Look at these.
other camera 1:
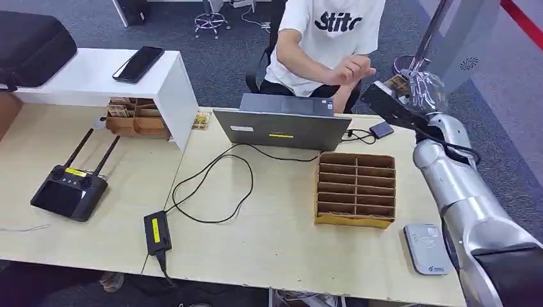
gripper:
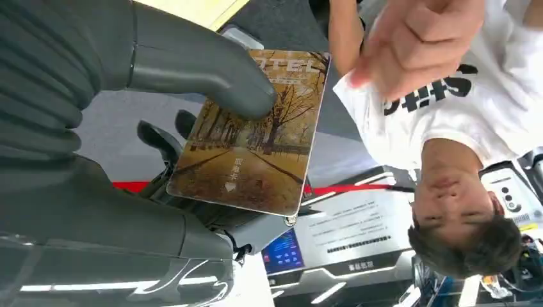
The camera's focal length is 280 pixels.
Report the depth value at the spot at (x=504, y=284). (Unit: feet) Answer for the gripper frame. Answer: 5.0
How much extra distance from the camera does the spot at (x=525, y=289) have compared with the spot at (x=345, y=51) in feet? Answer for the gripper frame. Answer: 2.6
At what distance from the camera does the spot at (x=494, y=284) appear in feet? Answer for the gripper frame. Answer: 4.9
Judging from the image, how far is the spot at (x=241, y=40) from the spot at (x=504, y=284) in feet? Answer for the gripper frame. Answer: 6.6
